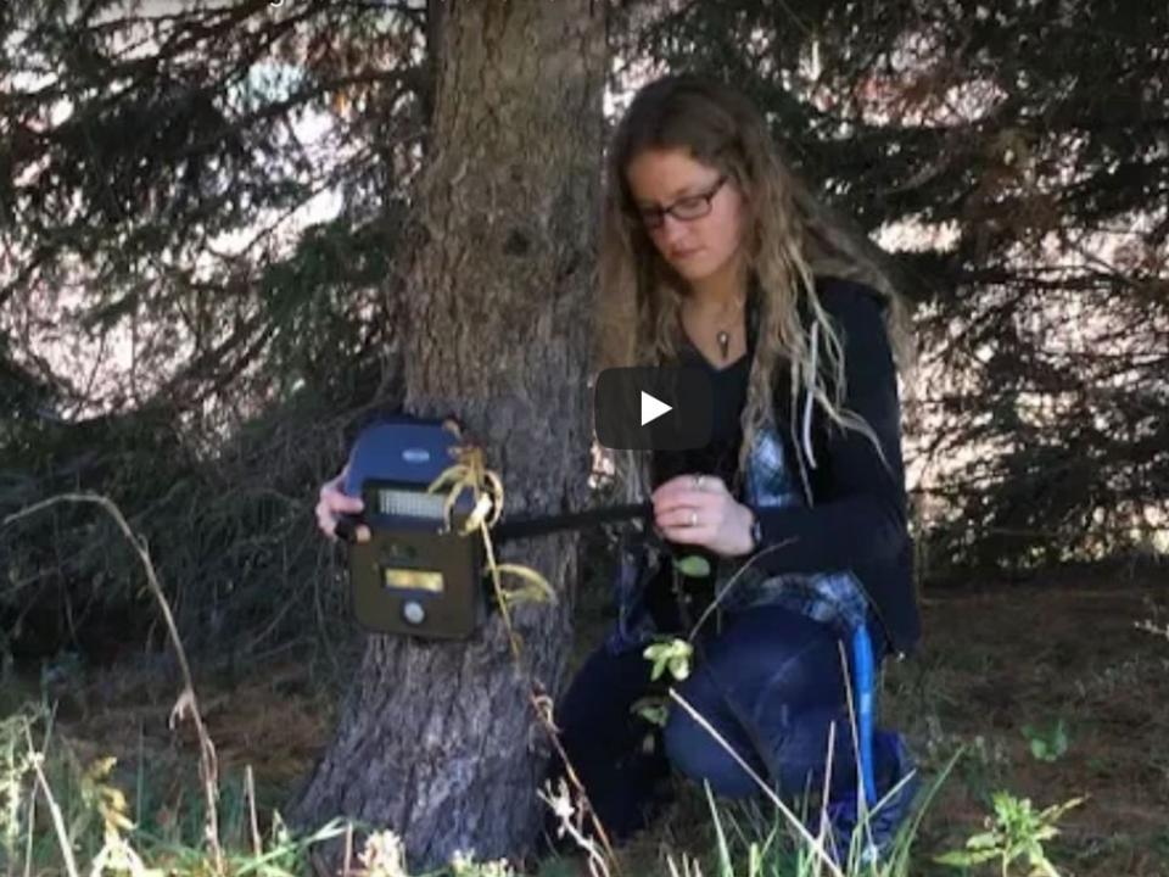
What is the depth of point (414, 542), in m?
3.016
